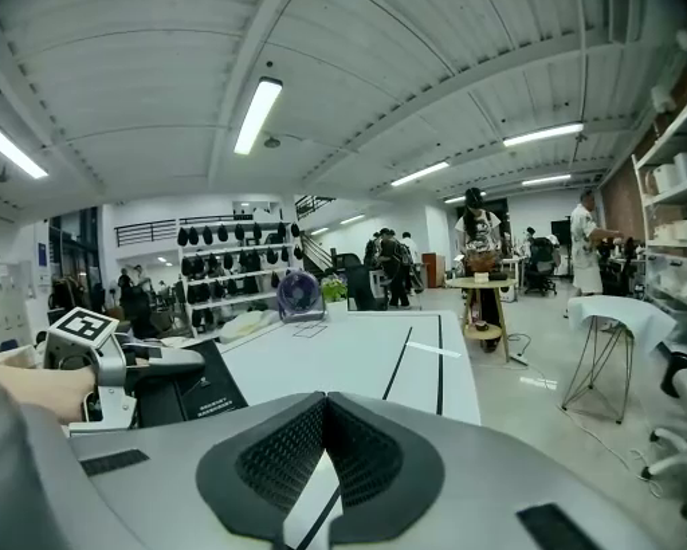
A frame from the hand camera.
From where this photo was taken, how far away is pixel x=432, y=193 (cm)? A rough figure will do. 527
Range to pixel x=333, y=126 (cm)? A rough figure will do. 268
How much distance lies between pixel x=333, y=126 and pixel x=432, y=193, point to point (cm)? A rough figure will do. 366
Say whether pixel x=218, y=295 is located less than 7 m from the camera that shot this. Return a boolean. True
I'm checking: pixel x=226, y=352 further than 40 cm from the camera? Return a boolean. True
